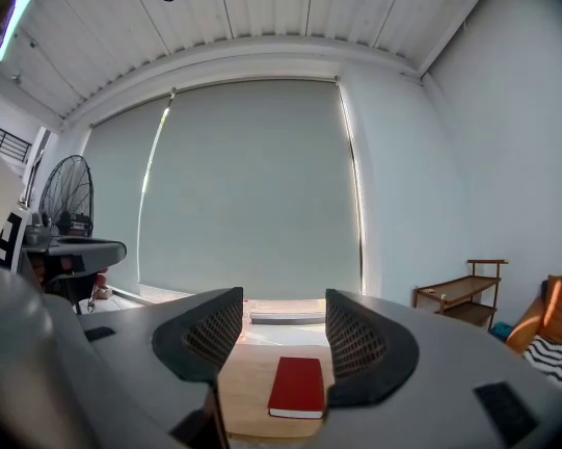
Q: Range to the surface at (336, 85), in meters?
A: About 1.139 m
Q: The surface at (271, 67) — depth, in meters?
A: About 1.038 m
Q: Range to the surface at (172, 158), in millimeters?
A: About 1076 mm
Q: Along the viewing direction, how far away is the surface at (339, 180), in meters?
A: About 1.059 m
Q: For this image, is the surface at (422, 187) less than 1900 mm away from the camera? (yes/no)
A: Yes
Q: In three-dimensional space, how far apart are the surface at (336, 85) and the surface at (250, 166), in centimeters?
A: About 120.0 cm
